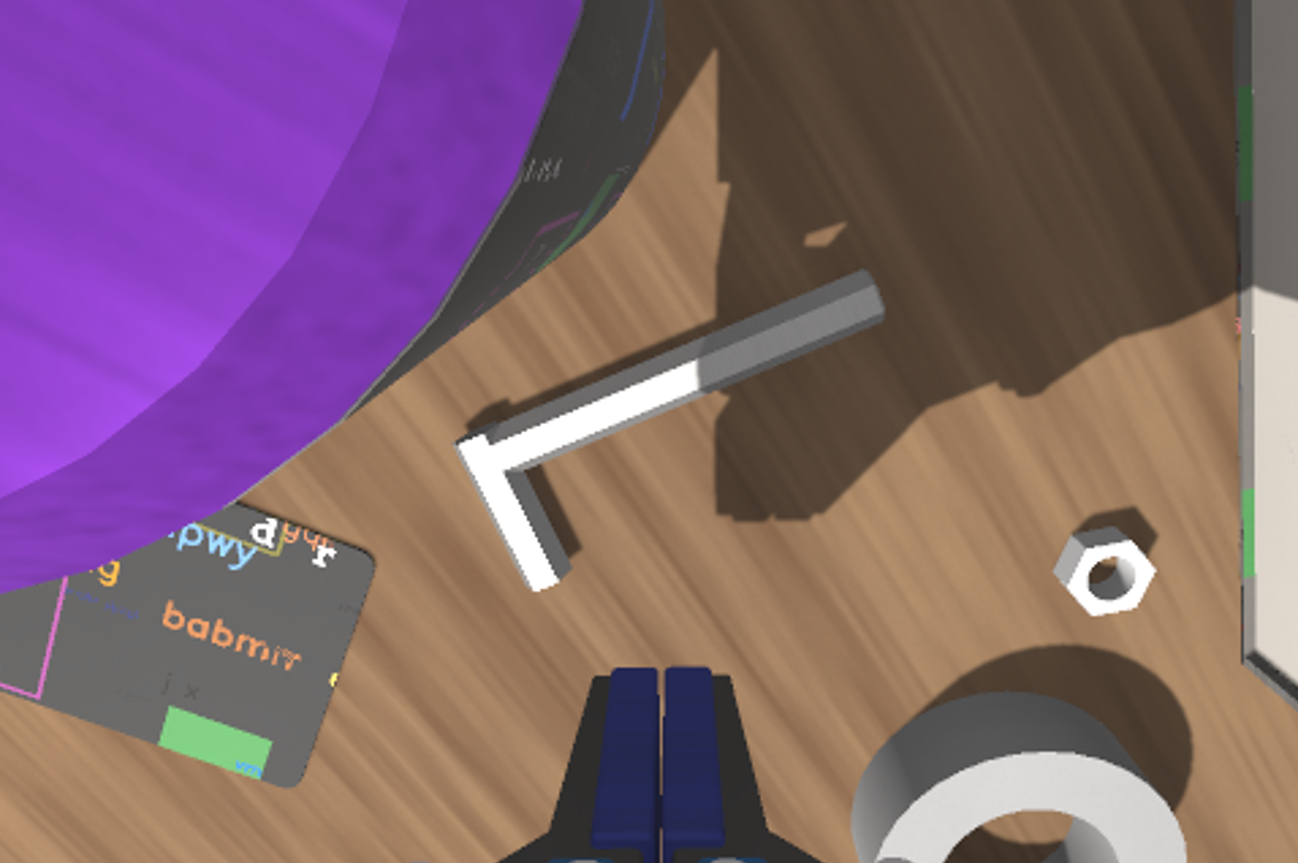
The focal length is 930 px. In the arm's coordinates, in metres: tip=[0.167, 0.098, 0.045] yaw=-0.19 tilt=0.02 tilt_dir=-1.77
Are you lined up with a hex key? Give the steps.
Hex key: at (642, 397)
Going straight down, the gripper lands at: (665, 593)
Offset right in the picture ≈ -0.002 m
Offset up in the picture ≈ 0.038 m
Picture right, in the arm's axes = (cos(yaw), sin(yaw)) = (cos(-0.19), sin(-0.19)) = (0.982, -0.189)
Picture up, in the arm's axes = (-sin(yaw), cos(yaw)) = (0.189, 0.982)
Move = offset right × picture right + offset up × picture up = -0.002 × (0.982, -0.189) + 0.038 × (0.189, 0.982) = (0.005, 0.038) m
New position = tip + move = (0.167, 0.098) + (0.005, 0.038) = (0.172, 0.136) m
Length of the move = √(0.005² + 0.038²) = 0.038 m
Lined up (within 0.02 m)? 0.038 ≥ 0.02, so no
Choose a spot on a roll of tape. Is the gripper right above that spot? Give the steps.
Roll of tape: at (1025, 766)
Going straight down, the gripper lands at: (665, 593)
Offset right in the picture ≈ 0.061 m
Offset up in the picture ≈ -0.024 m
Picture right, in the arm's axes = (cos(yaw), sin(yaw)) = (cos(-0.19), sin(-0.19)) = (0.982, -0.189)
Picture up, in the arm's axes = (-sin(yaw), cos(yaw)) = (0.189, 0.982)
Move = offset right × picture right + offset up × picture up = 0.061 × (0.982, -0.189) + (-0.024) × (0.189, 0.982) = (0.055, -0.035) m
New position = tip + move = (0.167, 0.098) + (0.055, -0.035) = (0.222, 0.063) m
Length of the move = √(0.055² + (-0.035)²) = 0.065 m
Lined up (within 0.02 m)? 0.065 ≥ 0.02, so no
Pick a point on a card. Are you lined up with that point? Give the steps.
Card: at (167, 639)
Going straight down, the gripper lands at: (665, 593)
Offset right in the picture ≈ -0.091 m
Offset up in the picture ≈ -0.007 m
Picture right, in the arm's axes = (cos(yaw), sin(yaw)) = (cos(-0.19), sin(-0.19)) = (0.982, -0.189)
Picture up, in the arm's axes = (-sin(yaw), cos(yaw)) = (0.189, 0.982)
Move = offset right × picture right + offset up × picture up = -0.091 × (0.982, -0.189) + (-0.007) × (0.189, 0.982) = (-0.091, 0.010) m
New position = tip + move = (0.167, 0.098) + (-0.091, 0.010) = (0.076, 0.108) m
Length of the move = √((-0.091)² + 0.010²) = 0.092 m
Lined up (within 0.02 m)? 0.092 ≥ 0.02, so no
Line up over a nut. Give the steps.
Nut: at (1111, 587)
Going straight down, the gripper lands at: (665, 593)
Offset right in the picture ≈ 0.078 m
Offset up in the picture ≈ 0.002 m
Picture right, in the arm's axes = (cos(yaw), sin(yaw)) = (cos(-0.19), sin(-0.19)) = (0.982, -0.189)
Picture up, in the arm's axes = (-sin(yaw), cos(yaw)) = (0.189, 0.982)
Move = offset right × picture right + offset up × picture up = 0.078 × (0.982, -0.189) + 0.002 × (0.189, 0.982) = (0.077, -0.013) m
New position = tip + move = (0.167, 0.098) + (0.077, -0.013) = (0.244, 0.085) m
Length of the move = √(0.077² + (-0.013)²) = 0.078 m
Lined up before moving (within 0.02 m)? 0.078 ≥ 0.02, so no
